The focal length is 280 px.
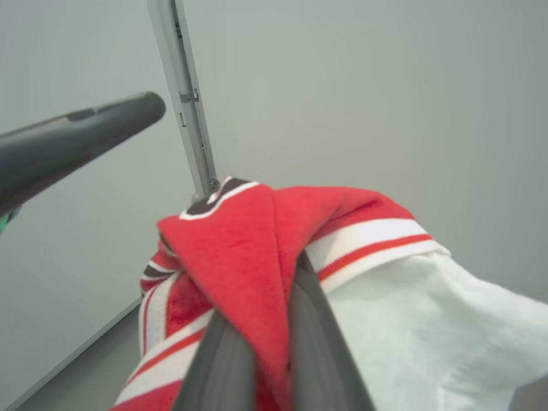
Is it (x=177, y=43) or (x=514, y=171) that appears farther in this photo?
(x=177, y=43)

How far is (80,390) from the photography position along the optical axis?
58.2cm

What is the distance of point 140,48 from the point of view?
0.609 m

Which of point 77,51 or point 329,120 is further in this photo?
point 329,120

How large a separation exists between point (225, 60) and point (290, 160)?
0.296 m

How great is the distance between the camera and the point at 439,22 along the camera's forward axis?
1.532 feet

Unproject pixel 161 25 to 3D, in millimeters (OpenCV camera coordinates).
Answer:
(-254, -406, 644)

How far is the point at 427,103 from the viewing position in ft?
1.771

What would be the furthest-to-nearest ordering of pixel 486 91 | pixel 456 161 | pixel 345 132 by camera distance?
pixel 345 132 > pixel 456 161 > pixel 486 91

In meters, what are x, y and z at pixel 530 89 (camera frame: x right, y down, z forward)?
(0.408, -0.184, 0.455)

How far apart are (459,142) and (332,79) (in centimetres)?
27.6

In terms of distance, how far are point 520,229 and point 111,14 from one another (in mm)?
901

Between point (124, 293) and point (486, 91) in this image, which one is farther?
point (124, 293)

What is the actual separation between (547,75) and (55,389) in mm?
1051

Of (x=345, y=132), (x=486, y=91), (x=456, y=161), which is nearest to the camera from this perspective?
(x=486, y=91)

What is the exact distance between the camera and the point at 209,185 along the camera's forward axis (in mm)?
864

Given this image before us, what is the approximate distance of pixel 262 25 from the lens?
614 millimetres

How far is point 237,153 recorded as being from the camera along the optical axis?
33.81 inches

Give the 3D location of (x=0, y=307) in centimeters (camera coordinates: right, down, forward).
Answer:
(-46.6, 17.3, 43.0)

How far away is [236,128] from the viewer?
81.6 centimetres

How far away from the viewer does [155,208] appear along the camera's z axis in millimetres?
693

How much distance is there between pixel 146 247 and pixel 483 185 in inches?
29.44

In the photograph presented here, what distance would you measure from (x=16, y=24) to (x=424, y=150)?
0.746 metres
